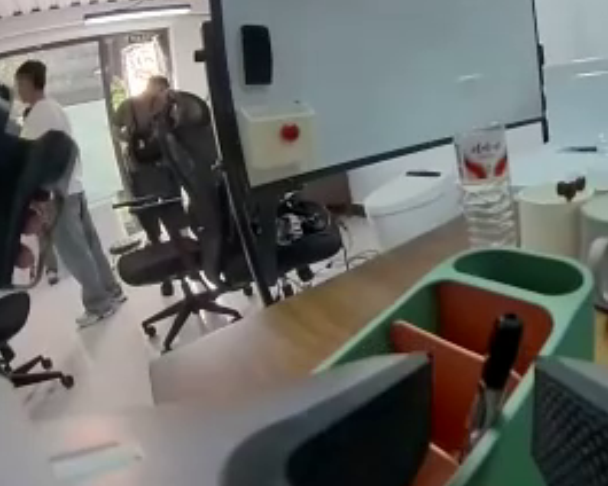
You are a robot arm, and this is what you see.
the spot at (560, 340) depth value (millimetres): 115
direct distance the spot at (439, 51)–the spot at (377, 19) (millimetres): 226
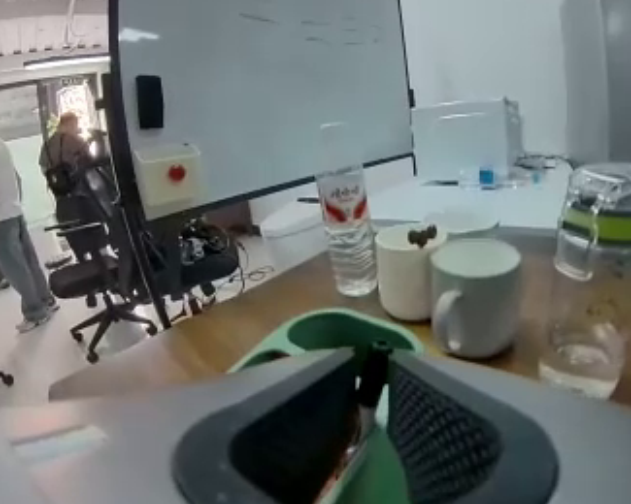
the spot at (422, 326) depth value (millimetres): 314
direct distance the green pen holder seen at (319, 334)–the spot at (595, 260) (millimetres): 179
